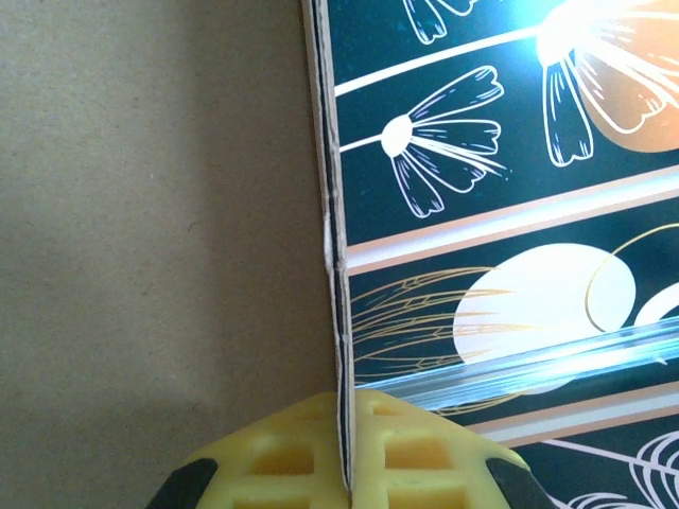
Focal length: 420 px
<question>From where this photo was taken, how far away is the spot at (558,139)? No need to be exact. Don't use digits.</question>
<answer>Four hundred thirty-three millimetres.</answer>
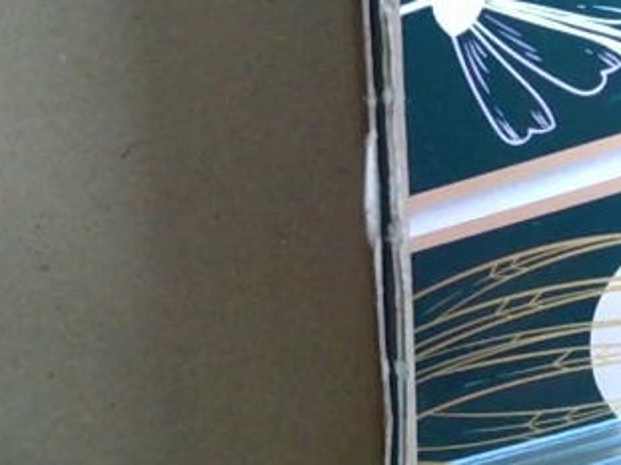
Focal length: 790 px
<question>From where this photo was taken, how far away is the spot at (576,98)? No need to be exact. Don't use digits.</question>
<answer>Four hundred sixty-eight millimetres.</answer>
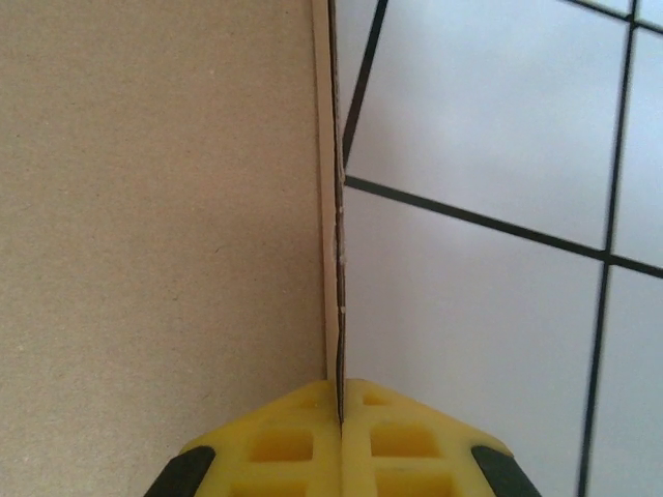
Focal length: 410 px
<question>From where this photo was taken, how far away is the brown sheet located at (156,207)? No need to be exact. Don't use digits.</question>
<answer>One hundred twenty-six millimetres.</answer>
